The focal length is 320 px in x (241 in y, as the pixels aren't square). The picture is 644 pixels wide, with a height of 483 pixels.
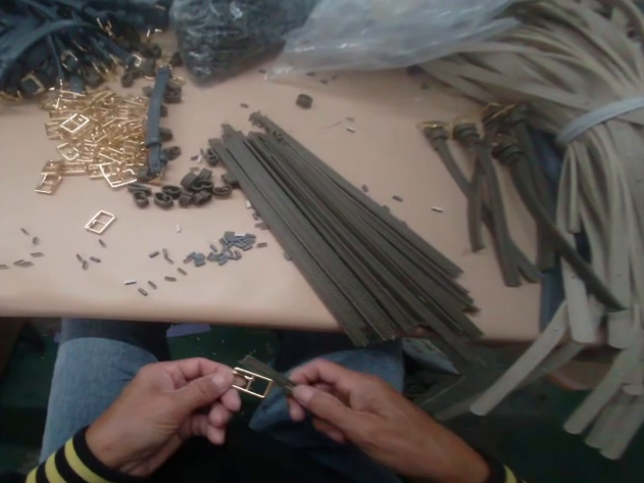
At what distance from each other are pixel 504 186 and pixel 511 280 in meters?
0.142

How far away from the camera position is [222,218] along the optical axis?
0.310 metres

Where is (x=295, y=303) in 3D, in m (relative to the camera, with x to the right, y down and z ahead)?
(-0.021, 0.069, 0.280)

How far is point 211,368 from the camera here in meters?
0.224

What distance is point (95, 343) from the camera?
24.5cm

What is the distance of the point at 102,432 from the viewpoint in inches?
5.68

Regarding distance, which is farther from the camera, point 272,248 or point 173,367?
point 272,248

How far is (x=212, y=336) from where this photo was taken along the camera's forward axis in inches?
36.39

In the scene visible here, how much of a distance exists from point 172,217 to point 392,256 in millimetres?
208

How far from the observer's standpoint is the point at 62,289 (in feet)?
0.711

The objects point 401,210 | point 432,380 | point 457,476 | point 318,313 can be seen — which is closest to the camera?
point 457,476

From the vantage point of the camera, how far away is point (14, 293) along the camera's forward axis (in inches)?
7.83

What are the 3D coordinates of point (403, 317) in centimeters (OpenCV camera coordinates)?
(6.4, 8.4, 30.2)

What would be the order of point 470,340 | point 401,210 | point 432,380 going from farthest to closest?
1. point 432,380
2. point 401,210
3. point 470,340

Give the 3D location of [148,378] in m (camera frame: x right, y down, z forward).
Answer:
(-0.112, 0.125, 0.188)

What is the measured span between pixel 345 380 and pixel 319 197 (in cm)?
21.6

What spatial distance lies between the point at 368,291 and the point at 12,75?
479 mm

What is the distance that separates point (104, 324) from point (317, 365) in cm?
19.9

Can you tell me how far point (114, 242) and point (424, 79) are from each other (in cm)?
48.0

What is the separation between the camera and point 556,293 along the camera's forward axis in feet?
1.230

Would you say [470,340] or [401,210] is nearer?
[470,340]

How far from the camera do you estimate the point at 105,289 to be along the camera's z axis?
0.756 ft
